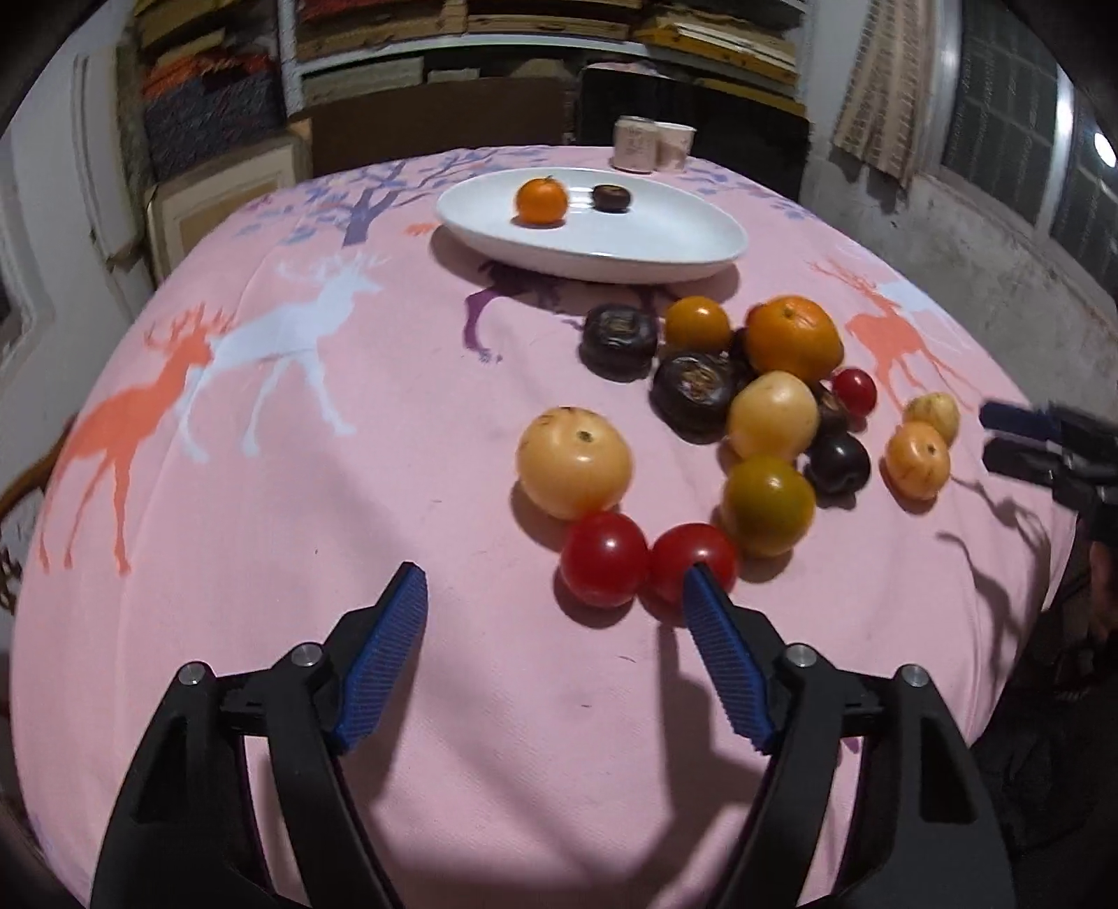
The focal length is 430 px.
Q1. Towing the red cherry tomato @ column 603, row 563 and the small orange @ column 541, row 200 away from the lens together, is the small orange @ column 541, row 200 the trailing one?
A. no B. yes
A1. A.

Q2. Would the pale yellow fruit @ column 774, row 414 need a longer hook than the small orange @ column 541, row 200 to pull it in to the camera?
A. yes B. no
A2. B.

Q3. Would a line sliding down from the top of the photo reach the small orange @ column 541, row 200 before the red cherry tomato @ column 603, row 563?
A. yes B. no
A3. A.

Q4. If this image were rotated 180 degrees, on which side of the pale yellow fruit @ column 774, row 414 would the small orange @ column 541, row 200 be, right or left?
A. left B. right
A4. B.

Q5. In Hebrew reading order, which of the red cherry tomato @ column 603, row 563 or the pale yellow fruit @ column 774, row 414 would be read last?
A. the pale yellow fruit B. the red cherry tomato
A5. B.

